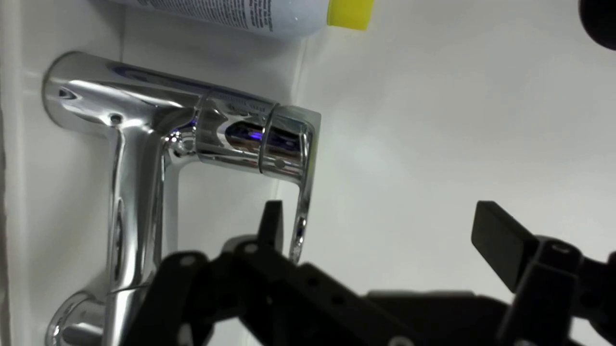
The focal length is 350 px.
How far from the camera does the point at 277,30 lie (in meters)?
0.23

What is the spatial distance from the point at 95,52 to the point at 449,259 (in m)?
0.35

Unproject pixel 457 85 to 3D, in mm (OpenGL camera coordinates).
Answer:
(121, 74, -291)

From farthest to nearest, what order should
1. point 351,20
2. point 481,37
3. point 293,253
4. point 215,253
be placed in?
point 215,253
point 481,37
point 351,20
point 293,253

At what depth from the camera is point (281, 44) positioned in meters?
0.29

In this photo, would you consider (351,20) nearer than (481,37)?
Yes

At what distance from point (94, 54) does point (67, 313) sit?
0.719 feet

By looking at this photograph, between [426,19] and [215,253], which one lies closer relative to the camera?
[426,19]

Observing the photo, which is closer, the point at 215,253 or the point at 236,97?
the point at 236,97

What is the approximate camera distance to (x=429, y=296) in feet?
0.32

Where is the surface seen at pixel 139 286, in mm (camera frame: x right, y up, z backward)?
(-92, -60, -189)

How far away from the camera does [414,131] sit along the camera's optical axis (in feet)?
1.00

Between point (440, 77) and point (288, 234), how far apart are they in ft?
0.64

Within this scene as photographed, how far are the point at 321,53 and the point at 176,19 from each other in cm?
12.2

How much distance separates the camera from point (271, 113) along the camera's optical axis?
0.773ft

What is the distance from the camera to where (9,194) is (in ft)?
0.81

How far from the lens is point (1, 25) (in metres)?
0.22

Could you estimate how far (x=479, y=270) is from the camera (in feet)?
1.10

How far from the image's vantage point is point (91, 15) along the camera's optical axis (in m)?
0.27

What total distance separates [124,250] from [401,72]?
0.24 m

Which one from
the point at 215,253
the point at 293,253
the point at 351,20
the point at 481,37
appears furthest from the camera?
the point at 215,253

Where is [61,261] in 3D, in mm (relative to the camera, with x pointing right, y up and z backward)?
(-206, -72, -293)

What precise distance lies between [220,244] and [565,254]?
0.29m
